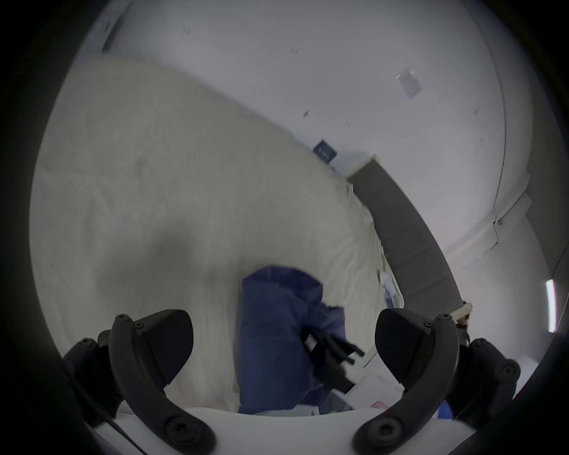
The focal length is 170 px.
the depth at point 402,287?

roughly 63.8 cm

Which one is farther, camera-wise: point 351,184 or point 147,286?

point 351,184

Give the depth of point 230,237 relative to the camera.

roughly 25.9 cm

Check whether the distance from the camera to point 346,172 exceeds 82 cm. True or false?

true

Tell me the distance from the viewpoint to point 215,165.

roughly 31.6 cm

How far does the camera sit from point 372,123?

roughly 95.9 cm

